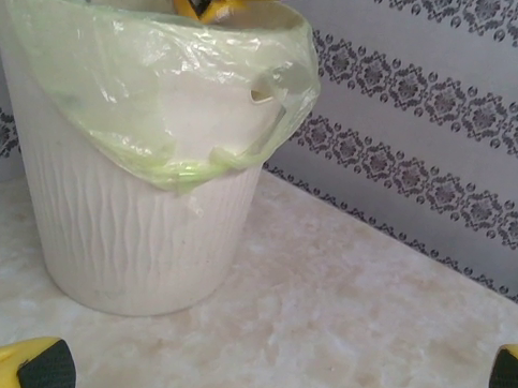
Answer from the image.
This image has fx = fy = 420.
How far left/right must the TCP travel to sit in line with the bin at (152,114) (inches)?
Estimate: 3.5 in to the left.
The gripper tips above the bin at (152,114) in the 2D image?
No.
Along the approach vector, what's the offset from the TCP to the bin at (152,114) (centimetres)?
Around 21.6 cm to go.
